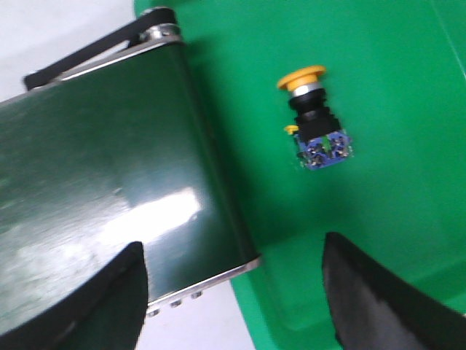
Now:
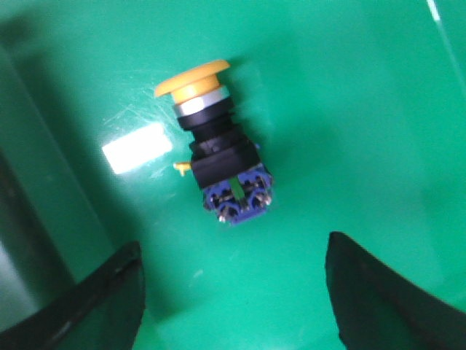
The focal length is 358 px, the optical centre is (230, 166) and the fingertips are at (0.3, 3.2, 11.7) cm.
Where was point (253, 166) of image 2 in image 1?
[338, 130]
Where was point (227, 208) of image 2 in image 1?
[318, 156]
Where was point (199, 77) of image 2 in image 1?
[306, 73]
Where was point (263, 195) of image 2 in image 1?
[342, 149]
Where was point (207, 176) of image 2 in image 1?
[307, 134]
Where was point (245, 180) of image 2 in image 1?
[332, 138]
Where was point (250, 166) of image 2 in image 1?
[335, 130]
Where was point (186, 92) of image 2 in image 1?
[297, 82]
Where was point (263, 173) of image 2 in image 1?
[344, 134]
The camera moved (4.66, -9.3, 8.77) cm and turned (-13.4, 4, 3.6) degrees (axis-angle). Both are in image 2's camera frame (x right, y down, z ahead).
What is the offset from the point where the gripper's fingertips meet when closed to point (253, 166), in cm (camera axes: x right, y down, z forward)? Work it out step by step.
Match in image 1: (338, 130)
Lens distortion: small
With the camera's turn undone = (338, 130) rotated by (13.4, -4, -3.6) degrees = (311, 37)
Parallax in y = 37 - 166 = -129 px
Pixels from centre = 37 - 166 = -129 px
Depth = (focal length * move down - pixels from centre * move ahead) / parallax = (358 * (-9.3) - (-129) * 8.77) / (-129) = (-3329.4 - (-1131.33)) / (-129) = -2198.07 / (-129) = 17.0 cm
Right of the camera = (x - centre x) * depth / focal length = (253 - 230) * 17.0 / 358 = 1.1 cm
Down from the camera = (y - centre y) * depth / focal length = (166 - 166) * 17.0 / 358 = 0.0 cm
Offset = (right, down, depth) - fingertips = (1.1, 0.0, 17.0) - (0.3, 3.2, 11.7) = (0.8, -3.2, 5.3) cm
If I closed now, would that point be between the fingertips? no
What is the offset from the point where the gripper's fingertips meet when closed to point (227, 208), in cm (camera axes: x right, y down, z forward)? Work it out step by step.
Match in image 1: (318, 156)
Lens distortion: small
With the camera's turn undone = (318, 156) rotated by (13.4, -4, -3.6) degrees = (291, 66)
Parallax in y = 66 - 208 = -142 px
Pixels from centre = 66 - 166 = -100 px
Depth = (focal length * move down - pixels from centre * move ahead) / parallax = (358 * (-9.3) - (-100) * 8.77) / (-142) = (-3329.4 - (-877)) / (-142) = -2452.4 / (-142) = 17.3 cm
Right of the camera = (x - centre x) * depth / focal length = (227 - 230) * 17.3 / 358 = -0.1 cm
Down from the camera = (y - centre y) * depth / focal length = (208 - 166) * 17.3 / 358 = 2.0 cm
Offset = (right, down, depth) - fingertips = (-0.1, 2.0, 17.3) - (0.3, 3.2, 11.7) = (-0.4, -1.2, 5.6) cm
If I closed now, would that point be between the fingertips? no
